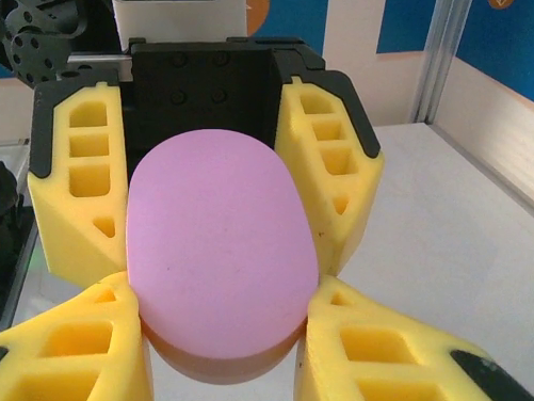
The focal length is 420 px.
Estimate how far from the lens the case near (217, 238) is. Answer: Its depth is about 8.6 cm.
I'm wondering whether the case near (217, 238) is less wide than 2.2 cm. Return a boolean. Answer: false
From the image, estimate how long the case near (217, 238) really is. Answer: 5.6 cm.
